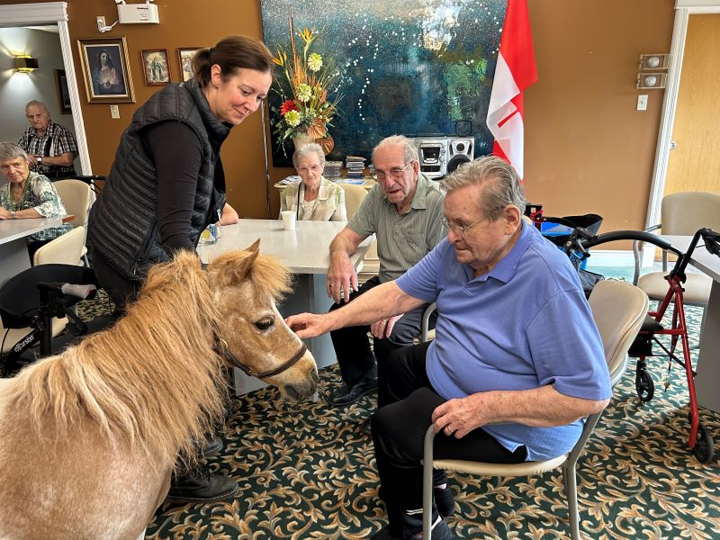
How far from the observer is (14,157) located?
3.14 m

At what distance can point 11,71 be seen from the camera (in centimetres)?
664

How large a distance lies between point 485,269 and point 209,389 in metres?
0.81

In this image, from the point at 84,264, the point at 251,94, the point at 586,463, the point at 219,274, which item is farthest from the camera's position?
the point at 84,264

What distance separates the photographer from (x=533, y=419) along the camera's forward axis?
46.1 inches

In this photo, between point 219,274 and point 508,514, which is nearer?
point 219,274

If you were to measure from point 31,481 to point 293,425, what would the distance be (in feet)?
4.87

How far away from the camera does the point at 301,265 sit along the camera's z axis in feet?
6.91

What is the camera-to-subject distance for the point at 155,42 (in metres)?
4.56

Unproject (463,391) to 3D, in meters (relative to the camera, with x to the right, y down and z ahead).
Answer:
(0.30, 0.35, 1.36)

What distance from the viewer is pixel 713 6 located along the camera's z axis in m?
3.95

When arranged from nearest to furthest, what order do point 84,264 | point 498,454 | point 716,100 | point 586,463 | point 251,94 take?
point 498,454, point 251,94, point 586,463, point 84,264, point 716,100

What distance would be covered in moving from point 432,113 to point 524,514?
3640 millimetres

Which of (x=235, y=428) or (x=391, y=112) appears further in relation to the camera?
(x=391, y=112)

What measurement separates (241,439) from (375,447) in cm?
102

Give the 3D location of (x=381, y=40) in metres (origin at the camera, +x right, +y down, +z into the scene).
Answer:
(0.20, -2.14, 4.38)

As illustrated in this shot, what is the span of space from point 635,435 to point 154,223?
7.31ft

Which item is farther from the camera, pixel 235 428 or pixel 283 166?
pixel 283 166

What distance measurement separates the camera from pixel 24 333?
226 centimetres

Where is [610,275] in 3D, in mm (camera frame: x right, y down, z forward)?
(2295, 54, 4312)

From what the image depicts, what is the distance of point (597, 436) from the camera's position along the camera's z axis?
2.15 metres

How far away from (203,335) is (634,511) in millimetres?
1705

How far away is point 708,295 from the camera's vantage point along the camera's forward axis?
8.17 ft
